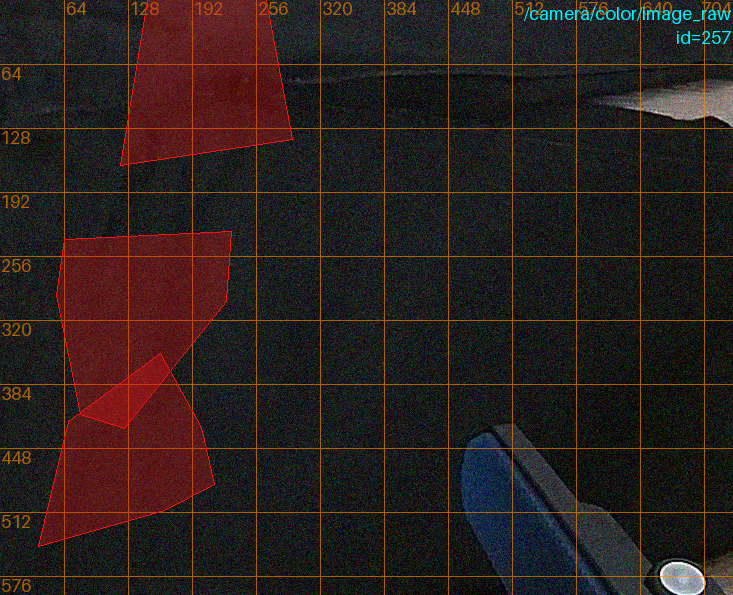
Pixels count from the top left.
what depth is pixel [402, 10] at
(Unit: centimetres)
about 33.2 centimetres
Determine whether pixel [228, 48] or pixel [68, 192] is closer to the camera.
pixel [68, 192]
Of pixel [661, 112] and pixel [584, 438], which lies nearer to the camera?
pixel [584, 438]
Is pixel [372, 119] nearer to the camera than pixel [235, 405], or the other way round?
pixel [235, 405]
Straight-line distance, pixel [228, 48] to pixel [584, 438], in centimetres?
about 20.9 centimetres
